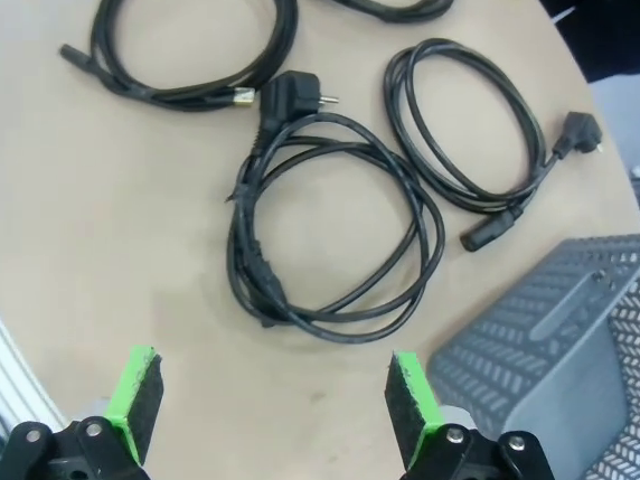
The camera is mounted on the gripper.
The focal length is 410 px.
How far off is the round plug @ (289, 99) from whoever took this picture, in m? 0.264
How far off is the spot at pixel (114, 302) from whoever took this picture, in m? 0.274
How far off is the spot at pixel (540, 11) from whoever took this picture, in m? 0.342
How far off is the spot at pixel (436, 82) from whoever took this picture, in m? 0.319
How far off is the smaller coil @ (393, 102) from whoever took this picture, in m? 0.305
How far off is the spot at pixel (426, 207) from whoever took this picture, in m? 0.317
